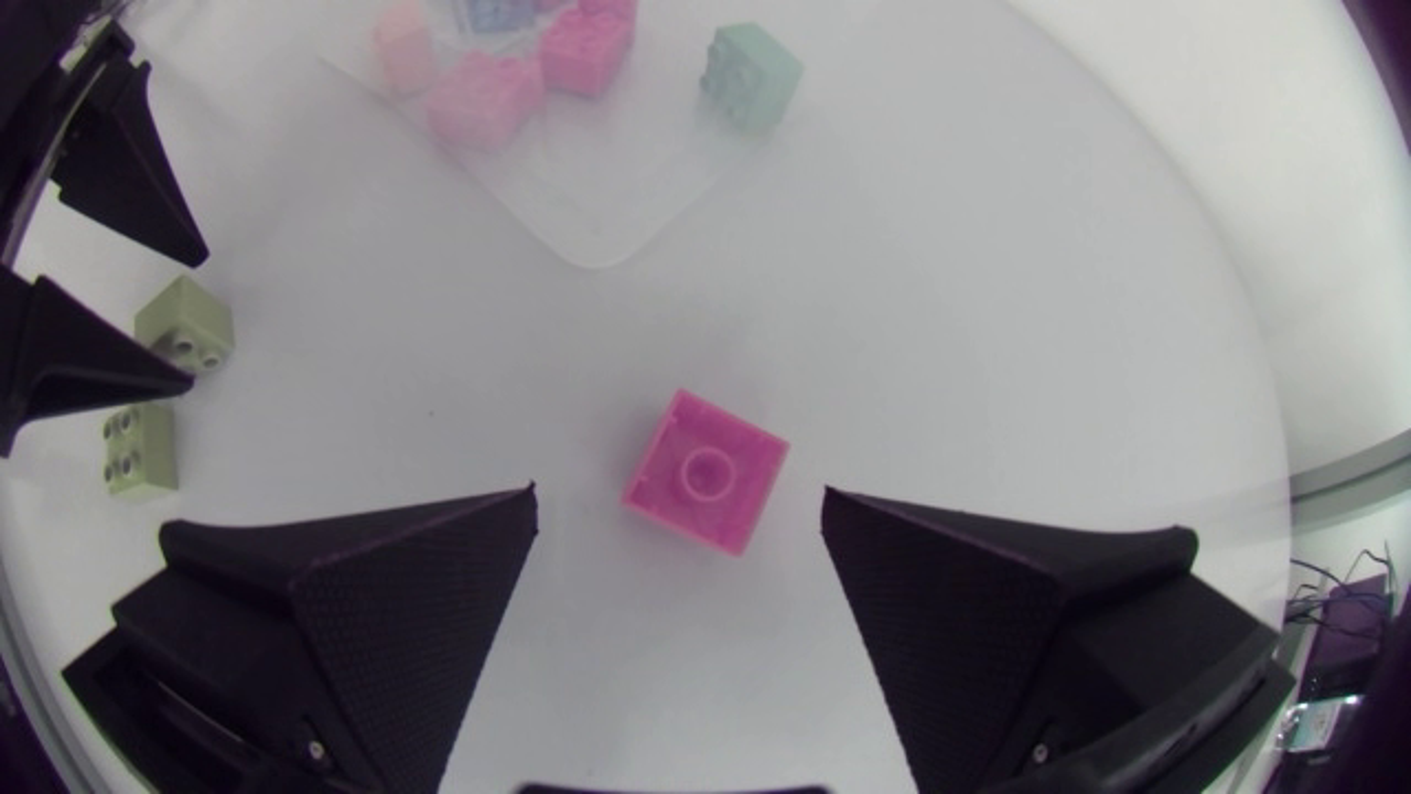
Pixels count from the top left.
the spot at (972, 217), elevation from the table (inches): 0.0
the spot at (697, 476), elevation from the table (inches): 0.8
